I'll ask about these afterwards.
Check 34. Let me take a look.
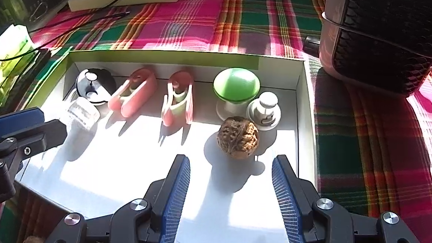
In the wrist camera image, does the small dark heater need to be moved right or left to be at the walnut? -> Left
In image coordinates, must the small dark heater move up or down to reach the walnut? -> Down
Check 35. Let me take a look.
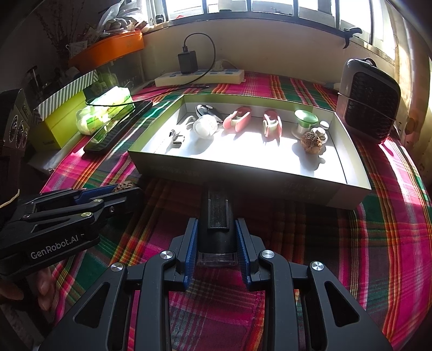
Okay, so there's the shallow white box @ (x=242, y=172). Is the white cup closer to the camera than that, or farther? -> Farther
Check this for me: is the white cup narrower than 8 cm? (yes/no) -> Yes
